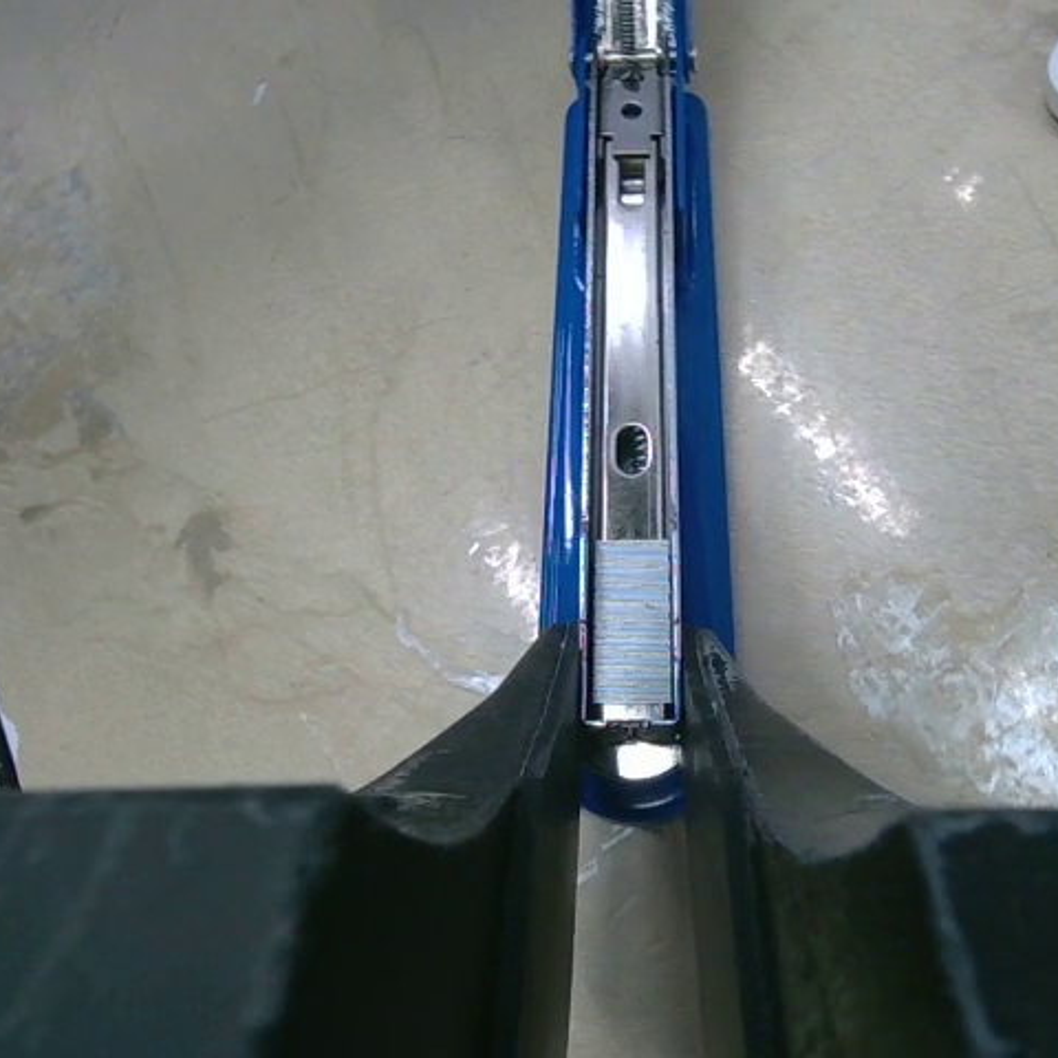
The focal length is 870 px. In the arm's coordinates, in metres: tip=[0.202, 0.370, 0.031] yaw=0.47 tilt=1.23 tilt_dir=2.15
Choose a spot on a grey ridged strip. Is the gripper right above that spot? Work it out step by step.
Grey ridged strip: pixel (631, 571)
Spot straight below the gripper: (633, 646)
Error right in the picture ≈ 0.006 m
Error up in the picture ≈ 0.008 m
Picture right, in the arm's axes = (cos(yaw), sin(yaw)) = (cos(0.47), sin(0.47)) = (0.892, 0.453)
Picture up, in the arm's axes = (-sin(yaw), cos(yaw)) = (-0.453, 0.892)
Move = error right × picture right + error up × picture up = 0.006 × (0.892, 0.453) + 0.008 × (-0.453, 0.892) = (0.002, 0.010) m
Target = tip + move = (0.202, 0.370) + (0.002, 0.010) = (0.204, 0.380) m
Length of the move = √(0.002² + 0.010²) = 0.010 m
Lined up (within 0.02 m)? 0.010 < 0.02, so yes
